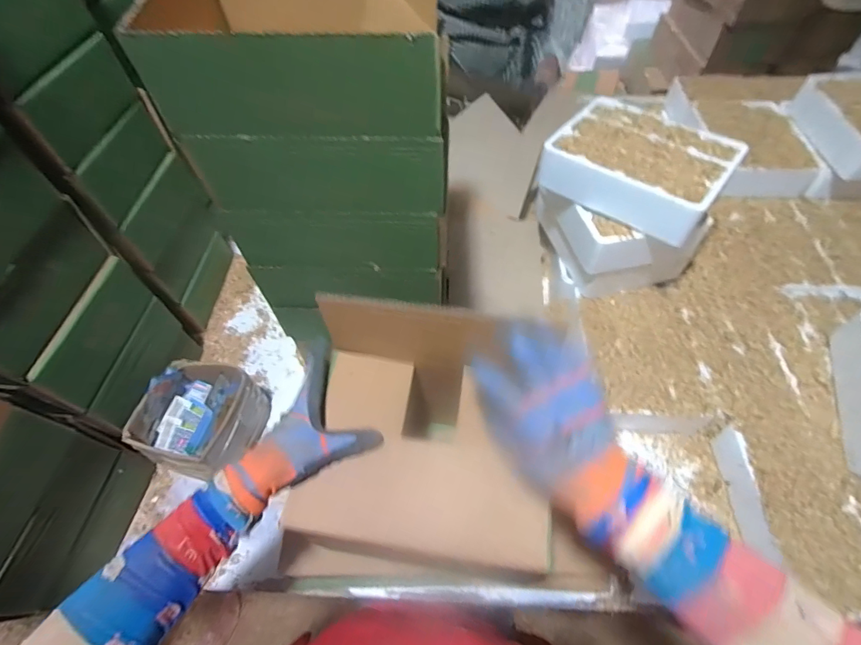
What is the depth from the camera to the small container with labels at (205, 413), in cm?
63.4
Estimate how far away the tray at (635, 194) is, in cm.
64.7
